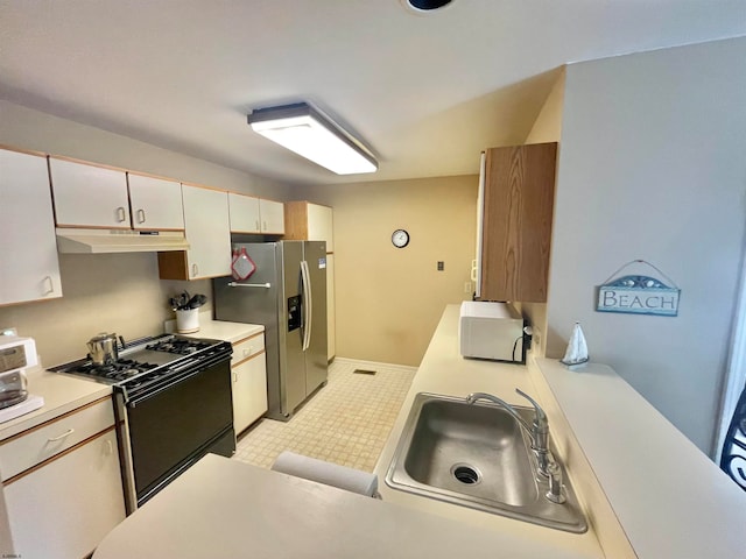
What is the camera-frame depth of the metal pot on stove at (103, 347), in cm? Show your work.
Edge pixels: (103, 333), (103, 365)
Actual size parallel to the image plane ≈ 20.2 cm
Apparent size = 365 - 333 = 32 px
Focal length ≈ 300 px
Depth = focal length · actual size / apparent size = 300 · 20.2 / 32 = 189.4 cm
